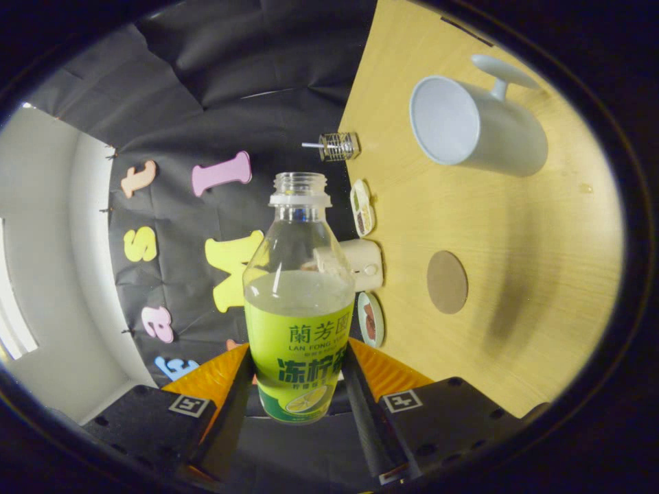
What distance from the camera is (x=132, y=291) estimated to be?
0.82 m

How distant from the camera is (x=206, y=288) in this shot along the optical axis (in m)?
0.84

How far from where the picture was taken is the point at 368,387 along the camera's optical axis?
8.3cm

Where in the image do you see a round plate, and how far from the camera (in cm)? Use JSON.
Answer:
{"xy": [371, 320], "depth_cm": 69.9}

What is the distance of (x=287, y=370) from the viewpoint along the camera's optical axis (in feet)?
0.33

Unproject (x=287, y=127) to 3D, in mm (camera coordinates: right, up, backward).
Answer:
(-148, 560, -762)

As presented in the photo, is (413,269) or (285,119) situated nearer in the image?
(413,269)

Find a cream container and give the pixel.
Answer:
(362, 264)

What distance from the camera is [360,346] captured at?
0.408 ft

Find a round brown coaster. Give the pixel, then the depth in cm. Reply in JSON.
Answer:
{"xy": [447, 282], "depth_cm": 33.0}

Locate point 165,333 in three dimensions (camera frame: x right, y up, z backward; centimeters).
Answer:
(-85.1, -53.9, -84.4)

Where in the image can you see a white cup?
(473,127)

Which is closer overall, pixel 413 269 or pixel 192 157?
pixel 413 269

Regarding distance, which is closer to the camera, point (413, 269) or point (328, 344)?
point (328, 344)

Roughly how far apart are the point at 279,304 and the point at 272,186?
776 mm

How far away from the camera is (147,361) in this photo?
0.83 metres

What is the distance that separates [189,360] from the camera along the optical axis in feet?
2.80

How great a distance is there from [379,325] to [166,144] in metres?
1.28

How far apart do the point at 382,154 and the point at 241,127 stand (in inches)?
24.76

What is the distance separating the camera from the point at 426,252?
40.0 centimetres

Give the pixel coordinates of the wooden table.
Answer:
(539, 302)

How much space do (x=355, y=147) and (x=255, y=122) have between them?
49.2 cm

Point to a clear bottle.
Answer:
(297,302)
